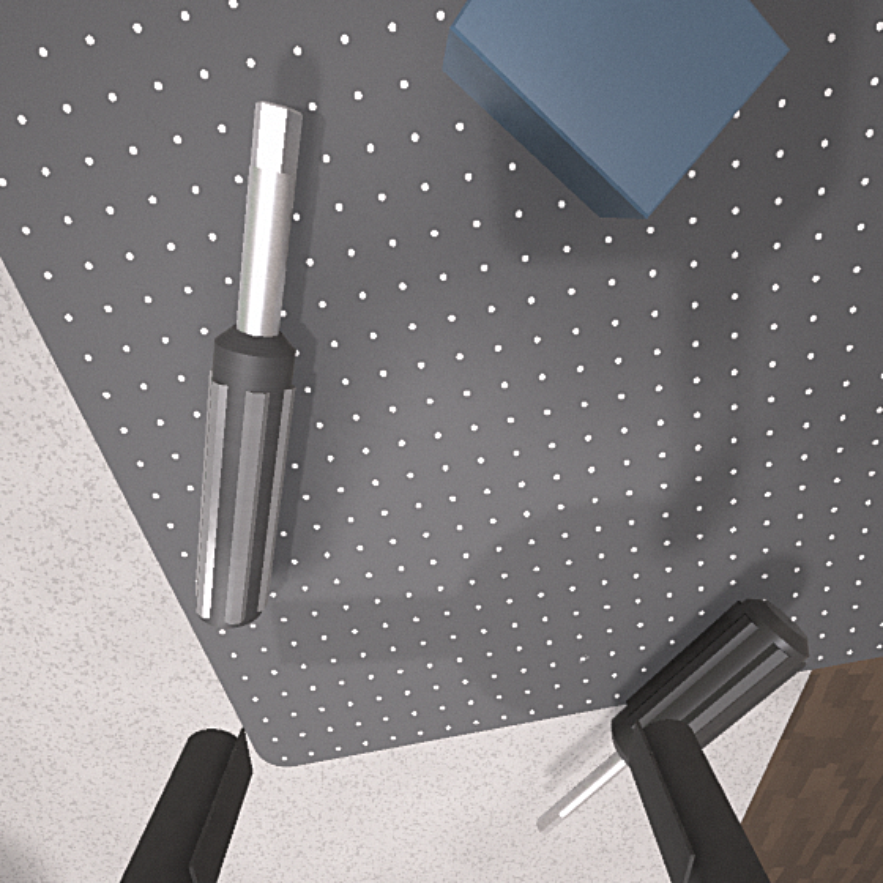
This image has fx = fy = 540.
> What is the remaining forward travel for the fingers to reach the block at (612,85), in centimetres?
approximately 0.9 centimetres
> What is the remaining forward travel for the fingers to reach the screwdriver at (702,688), in centimetres?
approximately 2.3 centimetres
> What is the remaining forward travel for the fingers to reach the surface at (475,273), in centimetres?
approximately 3.4 centimetres
> What is the remaining forward travel for the fingers to reach the screwdriver at (251,393), in centimetres?
approximately 1.7 centimetres
